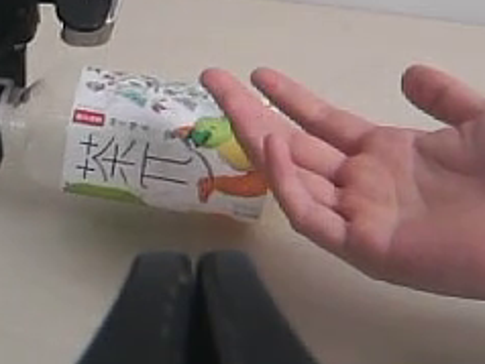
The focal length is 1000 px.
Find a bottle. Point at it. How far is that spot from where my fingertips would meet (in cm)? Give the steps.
Where the fingertips would meet: at (201, 327), depth ≈ 12.0 cm
Bottle: at (106, 135), depth ≈ 50.2 cm
Ahead = object depth - fingertip depth = 50.2 - 12.0 = 38.2 cm
Right of the fingertips ≈ -4.3 cm
Down from the fingertips ≈ 1.1 cm
Straight-line distance = sqrt(ahead^2 + right^2 + down^2) = sqrt(38.2^2 + (-4.3)^2 + 1.1^2) = 38.5 cm
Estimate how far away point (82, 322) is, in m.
0.506
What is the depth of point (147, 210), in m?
0.575
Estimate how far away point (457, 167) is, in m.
0.398
